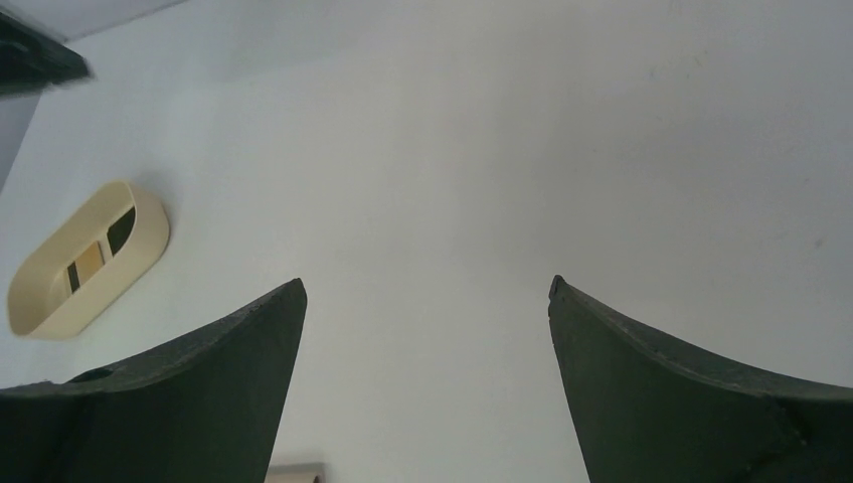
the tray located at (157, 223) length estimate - 199 millimetres
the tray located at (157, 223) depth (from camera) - 445 millimetres
